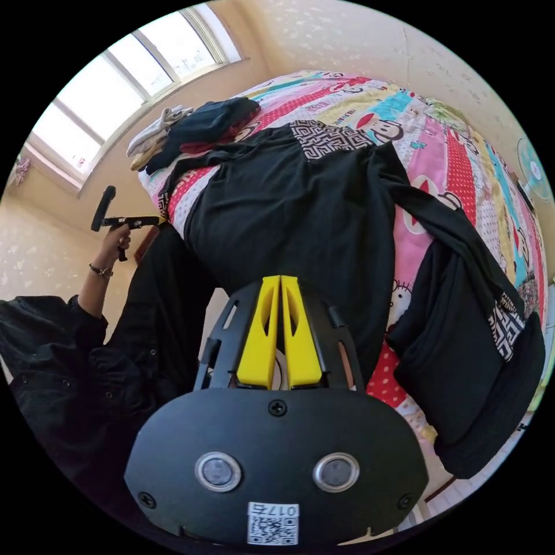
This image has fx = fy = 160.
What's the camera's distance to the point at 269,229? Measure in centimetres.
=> 26.7 centimeters
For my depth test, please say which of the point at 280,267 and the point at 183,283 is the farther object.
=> the point at 183,283
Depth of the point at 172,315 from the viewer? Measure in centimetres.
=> 33.5 centimeters
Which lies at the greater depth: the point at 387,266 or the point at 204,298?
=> the point at 204,298
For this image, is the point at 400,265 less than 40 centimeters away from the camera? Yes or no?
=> yes
